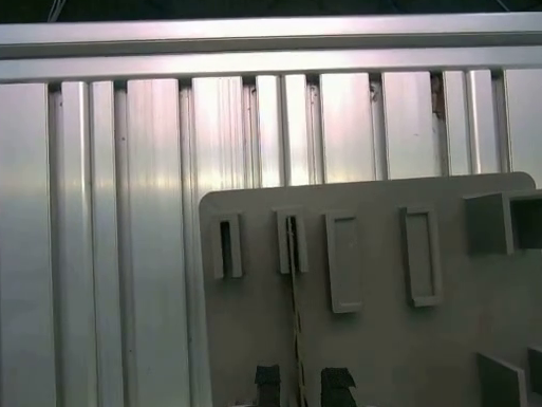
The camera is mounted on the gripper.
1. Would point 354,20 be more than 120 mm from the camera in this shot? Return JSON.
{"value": true}
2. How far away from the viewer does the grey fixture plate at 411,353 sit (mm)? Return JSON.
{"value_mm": 244}
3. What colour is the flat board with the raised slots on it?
Grey.
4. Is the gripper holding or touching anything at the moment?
Yes, a thin, upright strip-like piece.
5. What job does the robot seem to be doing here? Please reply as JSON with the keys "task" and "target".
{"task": "inserting a thin piece into a slot or pulling it out", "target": "a narrow raised slot on the grey board"}
